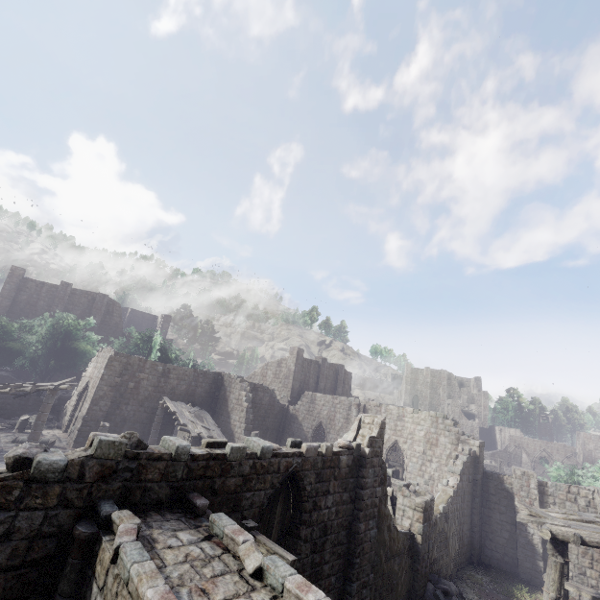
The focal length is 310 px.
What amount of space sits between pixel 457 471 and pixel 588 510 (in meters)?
8.10

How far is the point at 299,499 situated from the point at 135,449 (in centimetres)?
565

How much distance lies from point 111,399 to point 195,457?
2022 cm

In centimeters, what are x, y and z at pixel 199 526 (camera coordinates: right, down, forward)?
(-197, 444, 591)

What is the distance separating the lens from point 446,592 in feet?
48.0

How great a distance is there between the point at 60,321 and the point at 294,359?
25.9 metres

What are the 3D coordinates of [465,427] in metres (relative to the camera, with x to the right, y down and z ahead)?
(37.92, 29.70, 70.58)

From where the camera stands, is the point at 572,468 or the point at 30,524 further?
the point at 572,468

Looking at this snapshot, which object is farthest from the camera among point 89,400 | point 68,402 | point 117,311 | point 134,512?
point 117,311

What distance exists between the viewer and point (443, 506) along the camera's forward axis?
17.5 m

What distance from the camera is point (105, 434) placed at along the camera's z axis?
6275mm

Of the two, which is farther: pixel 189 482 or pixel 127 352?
pixel 127 352

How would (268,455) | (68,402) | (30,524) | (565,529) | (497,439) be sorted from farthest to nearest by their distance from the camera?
(497,439), (68,402), (565,529), (268,455), (30,524)

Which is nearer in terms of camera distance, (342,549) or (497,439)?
(342,549)

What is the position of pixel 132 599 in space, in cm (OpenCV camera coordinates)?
(-207, 371, 372)

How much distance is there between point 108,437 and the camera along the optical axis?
595 cm

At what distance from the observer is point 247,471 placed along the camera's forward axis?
8.00m

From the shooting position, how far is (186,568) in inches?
179

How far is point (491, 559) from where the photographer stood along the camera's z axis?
808 inches

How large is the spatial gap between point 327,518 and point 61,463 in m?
8.46

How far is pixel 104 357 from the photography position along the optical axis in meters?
23.3

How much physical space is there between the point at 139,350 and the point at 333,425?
24749 millimetres

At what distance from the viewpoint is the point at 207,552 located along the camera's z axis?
5.07 m
